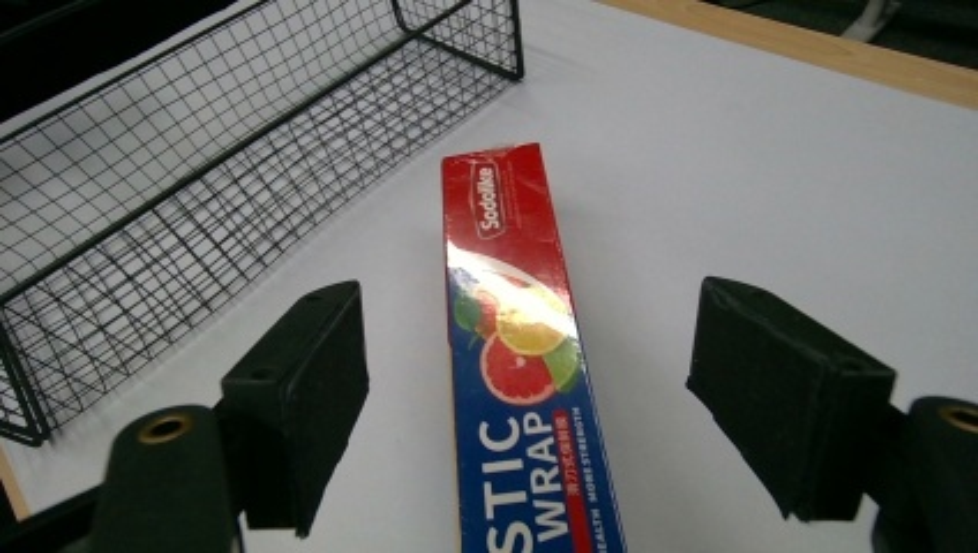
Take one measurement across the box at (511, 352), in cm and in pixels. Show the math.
Physical size ≈ 5.0 cm
Opposite edges: (452, 357), (581, 347)
Size in pixels = √((581 − 452)² + (357 − 347)²) = 129 px
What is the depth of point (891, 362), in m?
0.227
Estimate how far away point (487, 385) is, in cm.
18.8
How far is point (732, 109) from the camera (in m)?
0.334
